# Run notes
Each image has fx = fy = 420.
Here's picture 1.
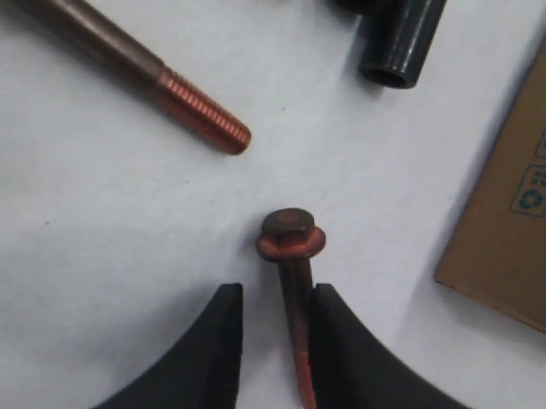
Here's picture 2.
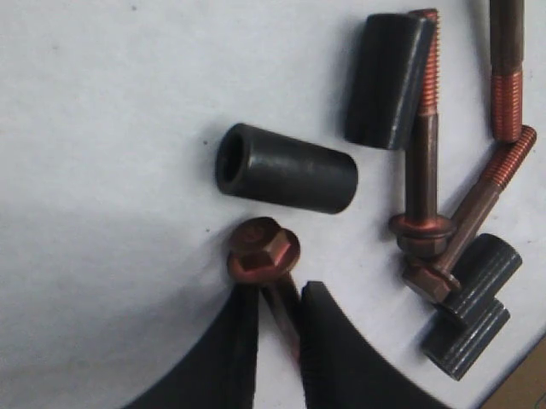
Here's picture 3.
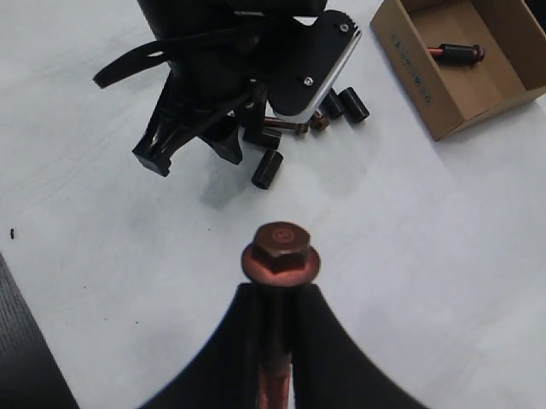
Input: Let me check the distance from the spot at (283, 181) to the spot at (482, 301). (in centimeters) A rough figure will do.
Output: The distance of the spot at (283, 181) from the spot at (482, 301) is about 21 centimeters.
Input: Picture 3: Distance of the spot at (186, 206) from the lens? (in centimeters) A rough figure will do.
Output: The distance between the lens and the spot at (186, 206) is 36 centimeters.
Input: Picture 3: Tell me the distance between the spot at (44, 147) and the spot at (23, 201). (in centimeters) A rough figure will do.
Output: From the spot at (44, 147) to the spot at (23, 201) it is 5 centimeters.
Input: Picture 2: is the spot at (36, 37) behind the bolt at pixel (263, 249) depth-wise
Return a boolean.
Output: false
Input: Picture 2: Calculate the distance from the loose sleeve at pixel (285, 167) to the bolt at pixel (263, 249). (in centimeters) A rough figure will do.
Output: The distance of the loose sleeve at pixel (285, 167) from the bolt at pixel (263, 249) is about 2 centimeters.
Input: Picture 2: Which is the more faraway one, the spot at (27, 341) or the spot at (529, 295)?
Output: Of the spot at (27, 341) and the spot at (529, 295), the one with the larger depth is the spot at (529, 295).
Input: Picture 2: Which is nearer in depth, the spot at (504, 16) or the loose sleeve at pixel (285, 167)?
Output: Weighing the spot at (504, 16) against the loose sleeve at pixel (285, 167) for camera distance, the nearer is the loose sleeve at pixel (285, 167).
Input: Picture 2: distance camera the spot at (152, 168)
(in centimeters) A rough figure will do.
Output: The range from the camera to the spot at (152, 168) is 10 centimeters.
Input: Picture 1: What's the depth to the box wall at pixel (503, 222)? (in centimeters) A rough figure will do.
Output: The distance from the camera to the box wall at pixel (503, 222) is 15 centimeters.
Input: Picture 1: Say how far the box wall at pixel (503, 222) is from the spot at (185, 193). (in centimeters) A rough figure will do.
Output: The straight-line distance between the box wall at pixel (503, 222) and the spot at (185, 193) is 11 centimeters.
